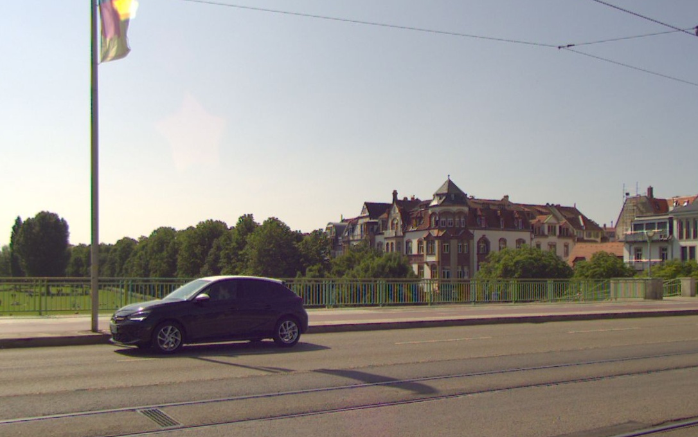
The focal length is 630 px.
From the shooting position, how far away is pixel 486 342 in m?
12.7

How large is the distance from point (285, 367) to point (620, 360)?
17.0 ft

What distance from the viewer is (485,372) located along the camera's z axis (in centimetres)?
851

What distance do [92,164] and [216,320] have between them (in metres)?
4.85

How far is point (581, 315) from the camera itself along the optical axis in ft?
69.3

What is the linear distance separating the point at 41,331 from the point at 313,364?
284 inches

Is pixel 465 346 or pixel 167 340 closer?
pixel 465 346

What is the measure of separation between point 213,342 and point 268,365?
3346 mm

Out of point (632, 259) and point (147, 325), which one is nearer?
point (147, 325)

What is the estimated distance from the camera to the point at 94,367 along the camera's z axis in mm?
8763

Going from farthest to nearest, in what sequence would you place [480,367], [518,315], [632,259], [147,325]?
1. [632,259]
2. [518,315]
3. [147,325]
4. [480,367]

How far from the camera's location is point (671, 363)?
9638 mm

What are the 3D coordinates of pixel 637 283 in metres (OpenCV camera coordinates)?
(14.99, 3.31, 34.10)

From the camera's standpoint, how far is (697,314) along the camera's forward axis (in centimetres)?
2212

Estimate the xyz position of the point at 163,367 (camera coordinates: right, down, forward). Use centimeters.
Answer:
(-273, 209, 900)

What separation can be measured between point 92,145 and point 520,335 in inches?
410

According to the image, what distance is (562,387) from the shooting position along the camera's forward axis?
746cm

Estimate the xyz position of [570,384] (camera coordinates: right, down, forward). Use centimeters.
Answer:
(265, 192, 772)

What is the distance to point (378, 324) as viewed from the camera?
1707 cm

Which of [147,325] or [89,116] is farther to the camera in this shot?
[89,116]

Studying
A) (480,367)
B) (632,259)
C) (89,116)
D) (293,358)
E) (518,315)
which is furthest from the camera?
(632,259)

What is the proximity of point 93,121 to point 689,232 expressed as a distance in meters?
75.1

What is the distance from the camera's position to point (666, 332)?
604 inches
